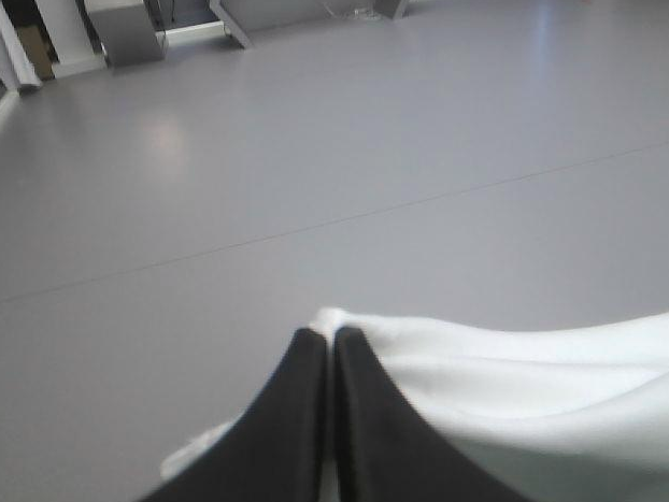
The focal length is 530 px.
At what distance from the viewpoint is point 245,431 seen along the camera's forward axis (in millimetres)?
77

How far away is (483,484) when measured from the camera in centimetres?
6.5

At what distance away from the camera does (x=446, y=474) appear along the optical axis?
67mm

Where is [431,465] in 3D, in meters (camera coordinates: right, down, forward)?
(0.012, 0.027, 0.069)

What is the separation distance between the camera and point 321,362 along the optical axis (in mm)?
100

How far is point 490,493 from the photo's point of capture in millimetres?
62

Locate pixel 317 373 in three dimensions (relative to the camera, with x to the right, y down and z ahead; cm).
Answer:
(-0.3, 2.2, 9.6)

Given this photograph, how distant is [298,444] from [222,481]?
1.3 cm

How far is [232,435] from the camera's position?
76 millimetres

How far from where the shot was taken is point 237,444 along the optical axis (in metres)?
0.074

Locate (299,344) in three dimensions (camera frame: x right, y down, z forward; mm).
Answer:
(-7, 18, 106)

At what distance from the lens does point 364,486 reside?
6.4 centimetres

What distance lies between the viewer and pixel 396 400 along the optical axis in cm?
8.7
